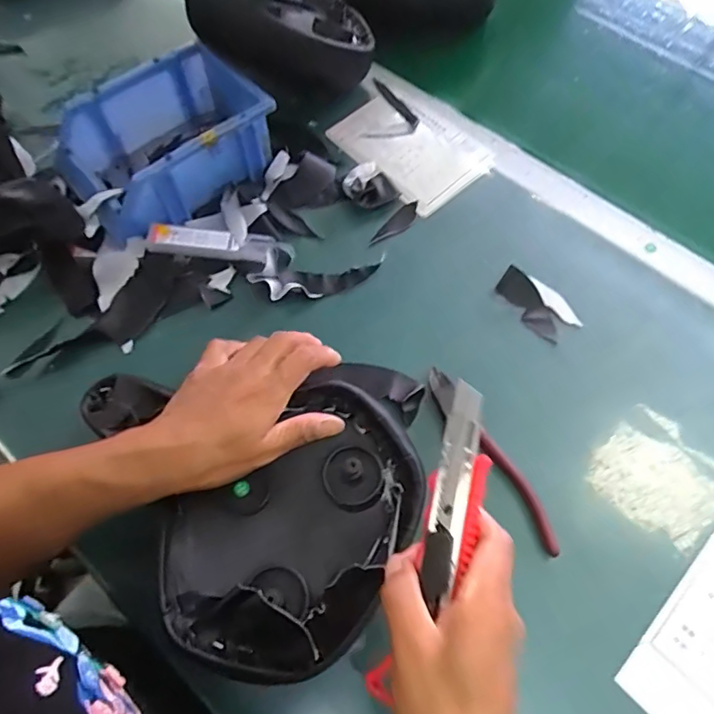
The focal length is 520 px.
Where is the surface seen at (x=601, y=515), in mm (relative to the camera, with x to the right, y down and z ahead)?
(191, 124, 406)

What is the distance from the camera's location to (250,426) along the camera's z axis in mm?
324

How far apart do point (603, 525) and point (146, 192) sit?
0.47 m

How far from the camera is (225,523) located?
0.34 m

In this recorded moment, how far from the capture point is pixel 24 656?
21.1cm

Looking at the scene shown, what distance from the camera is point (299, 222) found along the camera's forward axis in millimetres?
506

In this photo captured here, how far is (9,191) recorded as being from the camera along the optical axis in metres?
0.44

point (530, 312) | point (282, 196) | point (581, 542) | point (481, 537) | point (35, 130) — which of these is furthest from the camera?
point (35, 130)

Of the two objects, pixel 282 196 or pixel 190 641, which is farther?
pixel 282 196

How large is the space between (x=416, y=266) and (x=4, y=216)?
0.35m

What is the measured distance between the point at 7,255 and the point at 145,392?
0.712 feet

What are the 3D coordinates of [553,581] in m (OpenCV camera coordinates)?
(0.152, 0.174, 0.403)

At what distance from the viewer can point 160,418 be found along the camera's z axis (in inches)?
12.96

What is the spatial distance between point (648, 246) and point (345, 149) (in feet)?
1.04

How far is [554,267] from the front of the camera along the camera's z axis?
1.547 ft

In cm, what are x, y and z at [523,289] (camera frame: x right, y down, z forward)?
(14.9, -6.1, 46.7)

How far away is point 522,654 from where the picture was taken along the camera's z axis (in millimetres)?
393

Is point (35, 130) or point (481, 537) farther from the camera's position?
point (35, 130)

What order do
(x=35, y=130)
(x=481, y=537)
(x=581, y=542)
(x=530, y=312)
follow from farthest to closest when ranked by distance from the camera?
(x=35, y=130), (x=530, y=312), (x=581, y=542), (x=481, y=537)

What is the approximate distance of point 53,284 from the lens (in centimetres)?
47.1

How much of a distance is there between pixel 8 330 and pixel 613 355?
1.727 feet

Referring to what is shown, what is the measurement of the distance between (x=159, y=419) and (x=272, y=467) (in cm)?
8.0

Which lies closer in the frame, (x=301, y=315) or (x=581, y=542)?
(x=581, y=542)
